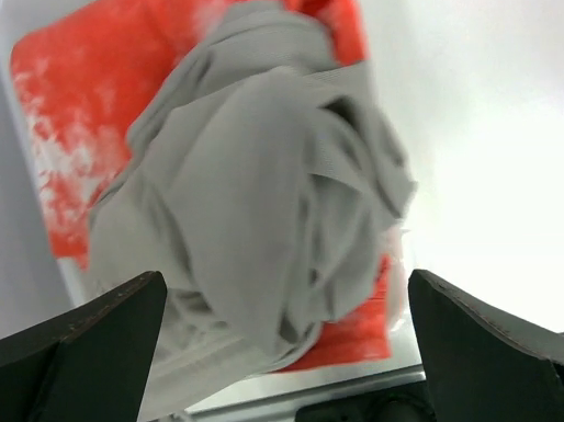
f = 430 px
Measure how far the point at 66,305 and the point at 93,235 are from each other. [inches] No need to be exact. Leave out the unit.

9

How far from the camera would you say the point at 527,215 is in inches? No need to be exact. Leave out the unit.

15

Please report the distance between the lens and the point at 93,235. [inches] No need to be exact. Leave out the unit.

11

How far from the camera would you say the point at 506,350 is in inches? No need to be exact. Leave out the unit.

3

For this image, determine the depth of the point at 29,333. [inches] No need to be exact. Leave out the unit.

4

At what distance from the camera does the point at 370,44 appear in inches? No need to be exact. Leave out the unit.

15

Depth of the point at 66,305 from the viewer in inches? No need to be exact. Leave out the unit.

18

